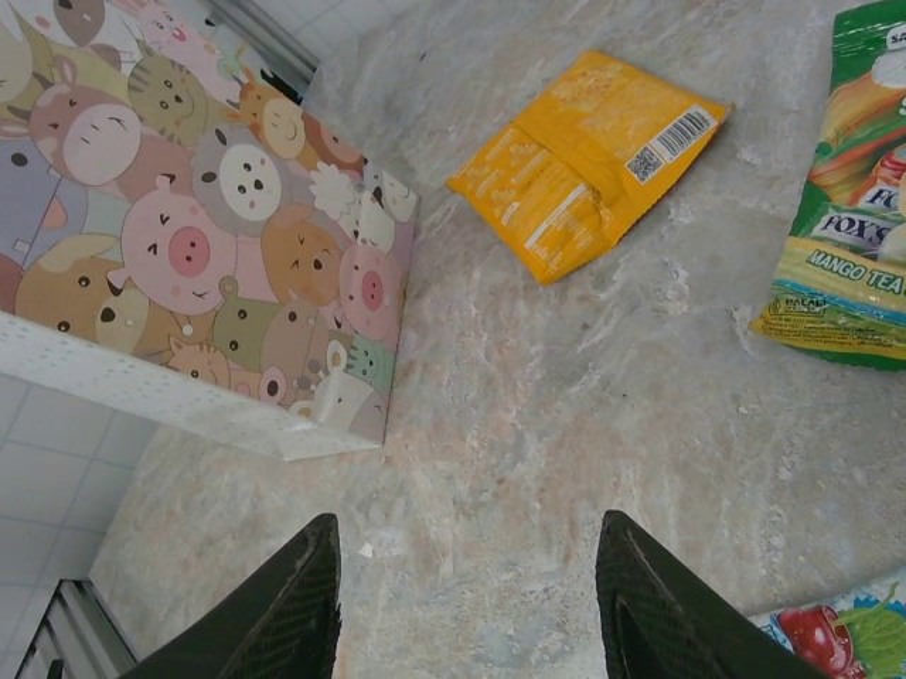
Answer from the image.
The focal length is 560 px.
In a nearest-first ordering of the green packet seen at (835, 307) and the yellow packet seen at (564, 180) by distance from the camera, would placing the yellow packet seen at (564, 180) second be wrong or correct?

correct

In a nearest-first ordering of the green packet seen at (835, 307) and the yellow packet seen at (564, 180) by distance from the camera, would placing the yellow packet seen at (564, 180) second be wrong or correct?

correct

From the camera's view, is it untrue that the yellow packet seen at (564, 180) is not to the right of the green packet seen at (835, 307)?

no

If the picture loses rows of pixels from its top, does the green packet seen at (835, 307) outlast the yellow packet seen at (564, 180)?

yes

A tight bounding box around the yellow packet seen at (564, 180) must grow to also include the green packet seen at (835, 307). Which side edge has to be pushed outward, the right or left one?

right

